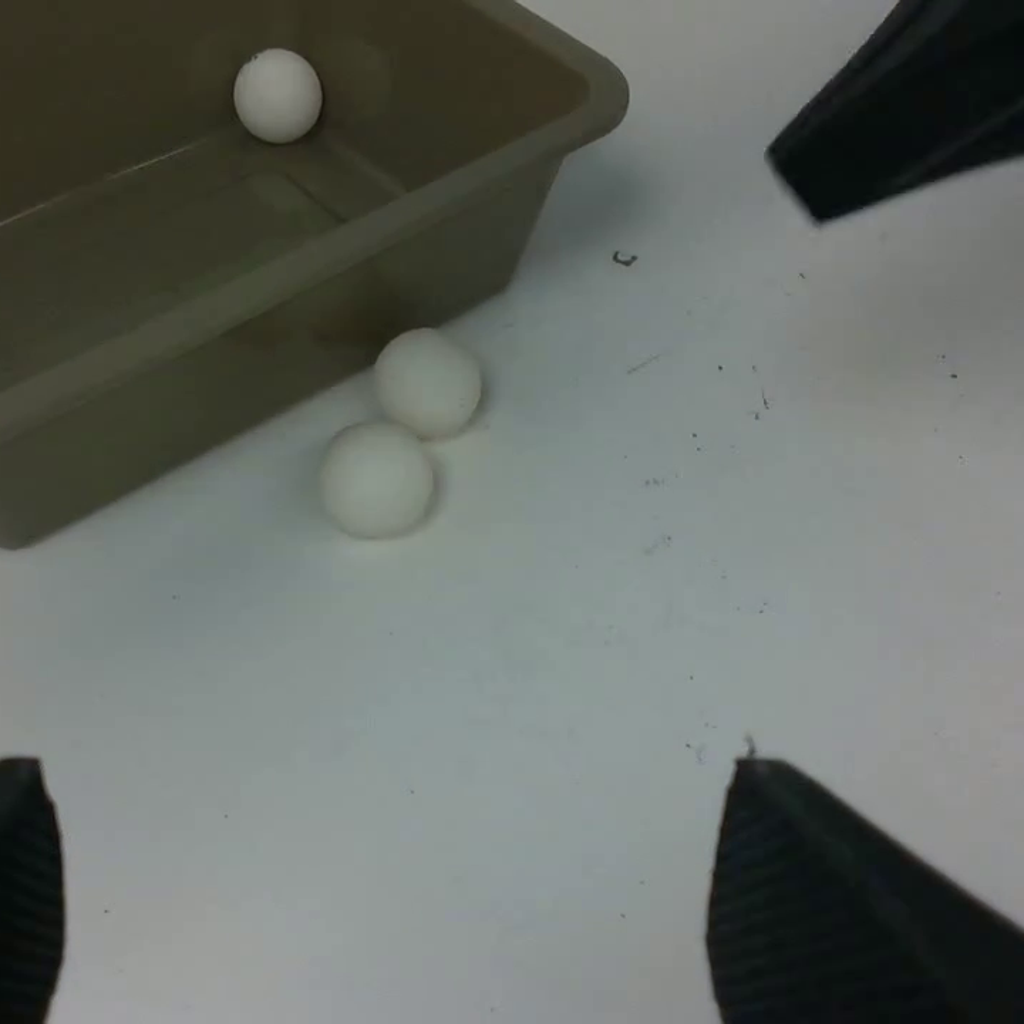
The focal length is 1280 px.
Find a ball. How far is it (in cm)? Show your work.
Position in the image: (376, 464)
Endpoints: (377, 423), (377, 538)
Size in pixels = 538 - 423 = 115 px
Physical size ≈ 3.9 cm
Depth = focal length * physical size / size in pixels = 1280 * 3.9 / 115 = 43.4 cm
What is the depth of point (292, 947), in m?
0.356
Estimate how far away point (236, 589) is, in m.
0.438
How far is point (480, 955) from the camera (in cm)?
35.6
